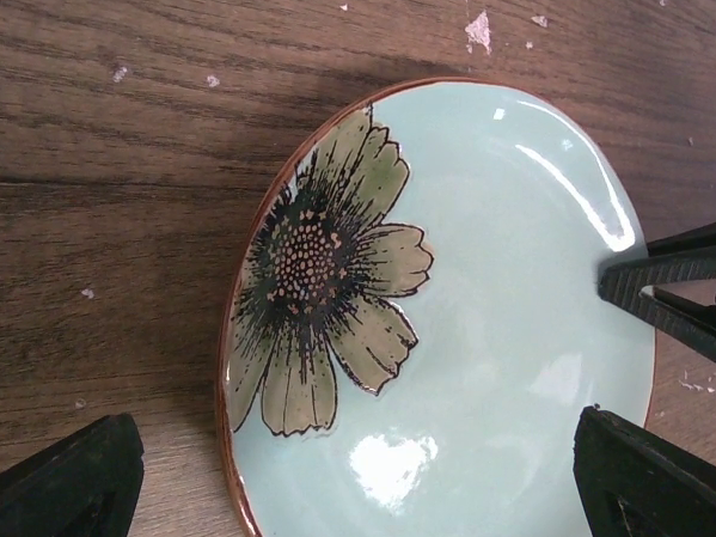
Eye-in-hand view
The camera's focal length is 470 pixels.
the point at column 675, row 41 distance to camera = 28.5 centimeters
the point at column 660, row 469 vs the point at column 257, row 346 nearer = The point at column 660, row 469
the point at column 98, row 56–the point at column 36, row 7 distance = 1.7 centimeters
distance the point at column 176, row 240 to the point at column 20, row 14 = 6.9 centimeters
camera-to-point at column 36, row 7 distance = 12.2 centimeters
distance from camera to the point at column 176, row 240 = 13.7 centimeters
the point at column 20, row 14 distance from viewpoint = 12.0 centimeters
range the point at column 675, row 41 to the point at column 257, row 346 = 31.3 centimeters
